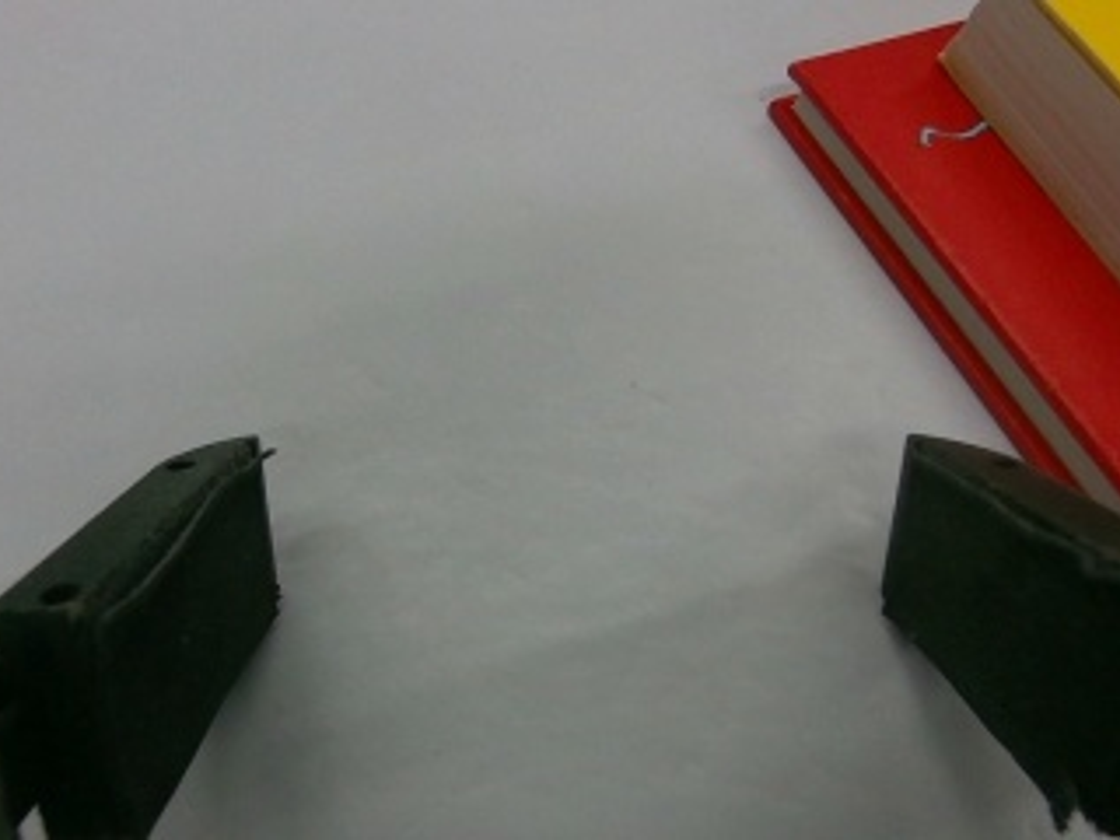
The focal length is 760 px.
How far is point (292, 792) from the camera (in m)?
0.090
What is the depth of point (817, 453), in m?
0.110
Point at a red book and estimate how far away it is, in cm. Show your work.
Location: (1100, 404)
Endpoints: (964, 370), (1107, 269)
Size in pixels = sqrt((1107 - 964)**2 + (370 - 269)**2) = 175 px
Real size ~ 2.5 cm
Depth = focal length * real size / size in pixels = 760 * 2.5 / 175 = 10.9 cm
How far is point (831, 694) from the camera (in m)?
0.095
